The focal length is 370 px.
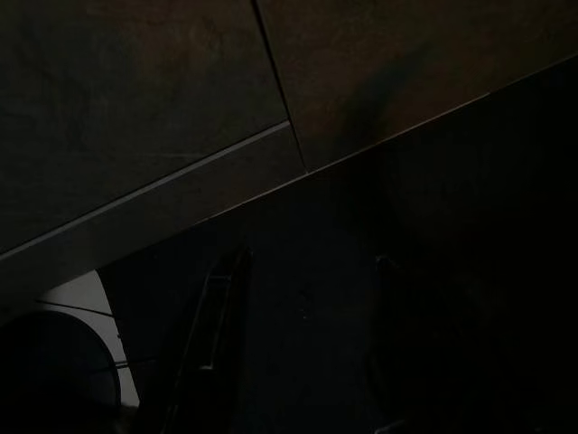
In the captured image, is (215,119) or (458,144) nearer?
(215,119)

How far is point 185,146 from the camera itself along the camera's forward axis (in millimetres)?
371

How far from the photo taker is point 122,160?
350 millimetres

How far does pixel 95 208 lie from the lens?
42.3 centimetres

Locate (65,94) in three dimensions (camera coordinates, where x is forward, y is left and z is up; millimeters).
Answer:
(244, 151, 81)

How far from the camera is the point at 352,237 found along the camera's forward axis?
0.702 meters

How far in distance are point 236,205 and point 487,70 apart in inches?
18.81

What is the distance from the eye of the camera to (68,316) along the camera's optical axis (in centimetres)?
75.4

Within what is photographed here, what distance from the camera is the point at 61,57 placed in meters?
0.216

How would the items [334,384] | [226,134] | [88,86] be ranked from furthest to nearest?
[334,384], [226,134], [88,86]

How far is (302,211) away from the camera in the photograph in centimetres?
71.9

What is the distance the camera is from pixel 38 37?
19.9 centimetres

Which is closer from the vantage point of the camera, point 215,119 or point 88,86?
point 88,86

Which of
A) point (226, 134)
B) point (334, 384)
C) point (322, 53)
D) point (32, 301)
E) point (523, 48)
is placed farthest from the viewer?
point (32, 301)

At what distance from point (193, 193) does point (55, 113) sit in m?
0.260

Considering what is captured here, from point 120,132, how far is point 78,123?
3.6 centimetres

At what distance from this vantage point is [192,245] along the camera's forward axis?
737 mm

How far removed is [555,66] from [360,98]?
517 mm

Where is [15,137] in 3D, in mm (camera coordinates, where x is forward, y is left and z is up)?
(266, 201, 57)

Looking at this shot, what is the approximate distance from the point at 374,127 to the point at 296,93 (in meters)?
0.236

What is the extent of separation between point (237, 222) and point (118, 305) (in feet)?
0.974

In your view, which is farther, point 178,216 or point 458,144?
point 458,144

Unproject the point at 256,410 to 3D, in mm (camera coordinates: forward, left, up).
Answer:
(683, 67, -361)
